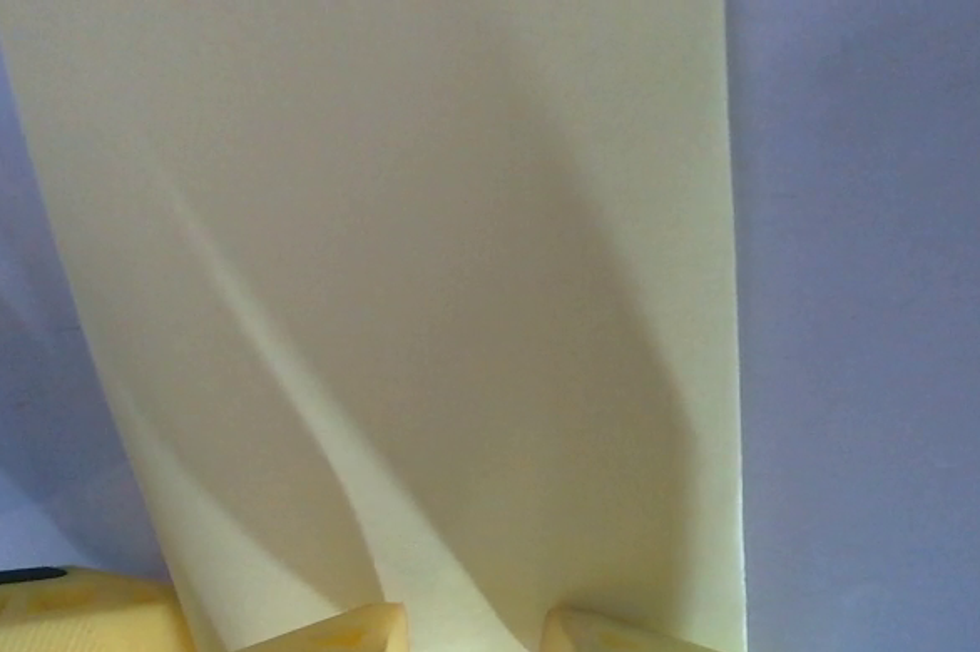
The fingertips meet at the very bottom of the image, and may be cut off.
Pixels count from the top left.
How far is it, along the gripper's heading, from the fingertips to the paper located at [415, 301]?
1 centimetre.
side-to-side offset of the paper located at [415, 301] from fingertips
1 centimetre left.
Tell me the up/down offset of the paper located at [415, 301] relative to the end effector's line of sight in the wrist image.
[a] 5 centimetres up
[b] 5 centimetres down
a
